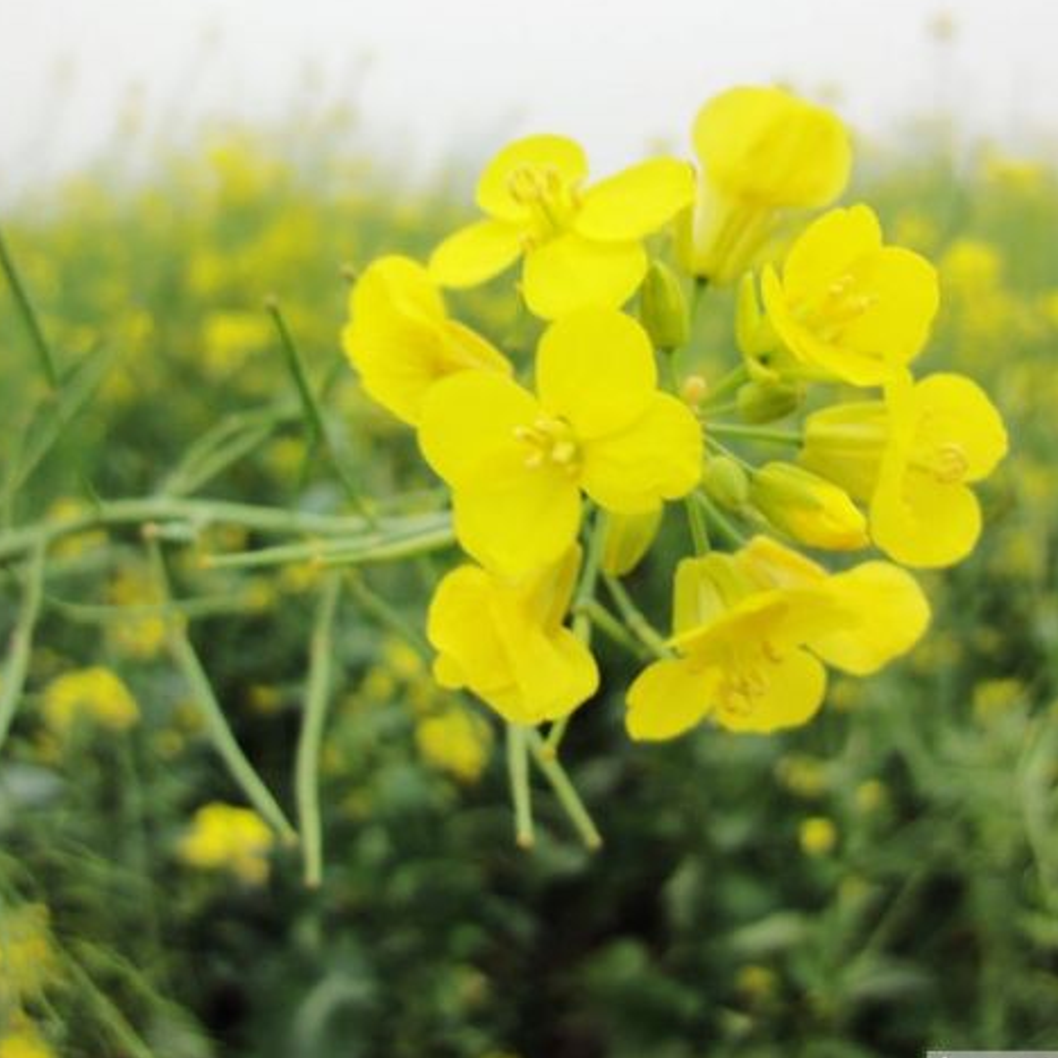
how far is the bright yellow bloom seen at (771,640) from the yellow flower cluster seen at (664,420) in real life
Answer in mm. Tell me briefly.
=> About 18 millimetres, straight-line.
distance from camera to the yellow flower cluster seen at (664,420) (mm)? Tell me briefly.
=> Somewhere near 126 millimetres.
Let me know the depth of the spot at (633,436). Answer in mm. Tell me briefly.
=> Close to 126 millimetres.
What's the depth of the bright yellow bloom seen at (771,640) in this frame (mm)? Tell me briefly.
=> Around 133 millimetres.
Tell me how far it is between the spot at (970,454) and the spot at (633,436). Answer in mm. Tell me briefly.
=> That's roughly 27 millimetres.
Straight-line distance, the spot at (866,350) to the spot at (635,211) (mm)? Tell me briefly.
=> About 18 millimetres.
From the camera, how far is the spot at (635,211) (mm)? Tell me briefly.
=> About 133 millimetres from the camera.
